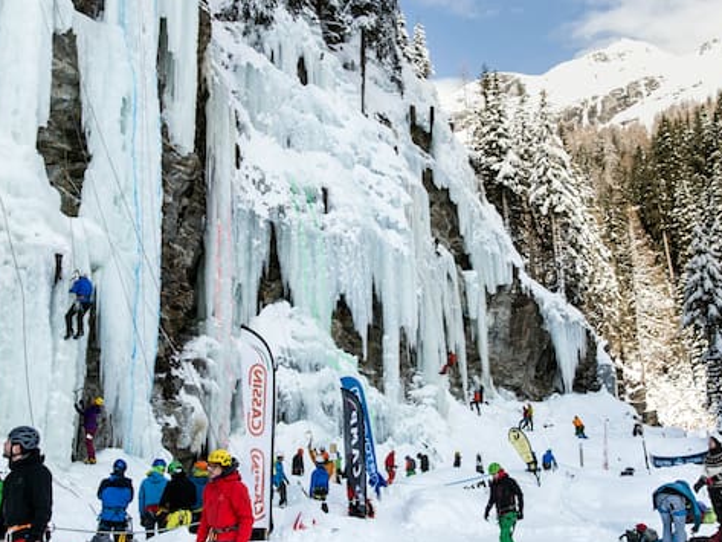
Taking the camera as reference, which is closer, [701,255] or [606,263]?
[701,255]

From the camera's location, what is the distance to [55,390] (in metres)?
12.0

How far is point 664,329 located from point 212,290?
40.4 m

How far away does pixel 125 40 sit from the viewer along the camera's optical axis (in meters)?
15.6

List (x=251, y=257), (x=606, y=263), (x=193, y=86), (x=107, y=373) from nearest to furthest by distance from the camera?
(x=107, y=373)
(x=193, y=86)
(x=251, y=257)
(x=606, y=263)

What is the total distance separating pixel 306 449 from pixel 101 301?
844 centimetres

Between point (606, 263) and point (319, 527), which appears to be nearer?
point (319, 527)

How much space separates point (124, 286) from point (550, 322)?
26.9m

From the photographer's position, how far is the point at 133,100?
15.3 metres

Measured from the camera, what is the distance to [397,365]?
24891 millimetres

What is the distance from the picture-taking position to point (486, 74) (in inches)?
1776

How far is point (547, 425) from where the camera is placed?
31693 millimetres

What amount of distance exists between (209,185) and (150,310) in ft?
18.3

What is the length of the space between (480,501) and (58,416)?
28.8ft

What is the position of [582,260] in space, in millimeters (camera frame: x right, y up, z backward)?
(12625, 592, -42095)

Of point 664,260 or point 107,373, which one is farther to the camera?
point 664,260

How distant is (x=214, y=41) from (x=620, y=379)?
108ft

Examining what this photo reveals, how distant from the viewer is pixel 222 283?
19486mm

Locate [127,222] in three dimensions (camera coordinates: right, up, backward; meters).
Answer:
(-4.79, 1.00, -14.66)

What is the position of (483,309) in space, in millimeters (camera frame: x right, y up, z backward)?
(5503, -1739, -33032)

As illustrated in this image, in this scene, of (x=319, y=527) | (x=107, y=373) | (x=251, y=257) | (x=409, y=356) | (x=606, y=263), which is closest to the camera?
(x=319, y=527)

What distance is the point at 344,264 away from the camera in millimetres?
24265

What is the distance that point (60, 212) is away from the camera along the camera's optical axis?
13593 millimetres
